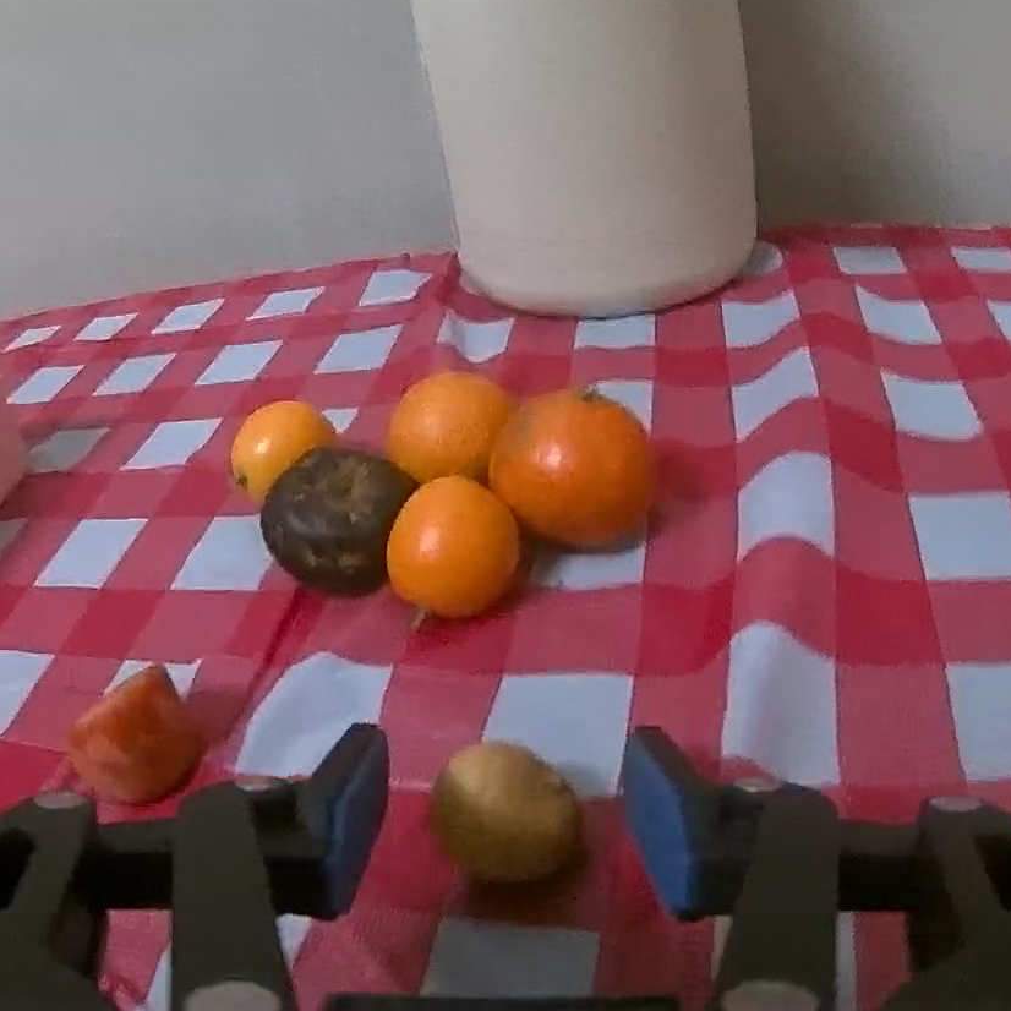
1. If depth is the z coordinate along the optical axis, pointing away from the lens, is the depth of the dark fruit at (x=333, y=508) higher than that of the small tan fruit at (x=503, y=807)?
Yes.
2. If a scanner bar swept this photo starting at its right side, which would it pass over later, the dark fruit at (x=333, y=508) or the small tan fruit at (x=503, y=807)?
The dark fruit.
3. If someone wrongly assumed the small tan fruit at (x=503, y=807) and the dark fruit at (x=333, y=508) were equally far from the camera, would they overestimate or underestimate how big the small tan fruit at (x=503, y=807) is compared with the dark fruit at (x=333, y=508)?
Overestimate.
4. After turning the image 90 degrees clockwise, is the small tan fruit at (x=503, y=807) above or below the dark fruit at (x=333, y=508)?
Below.
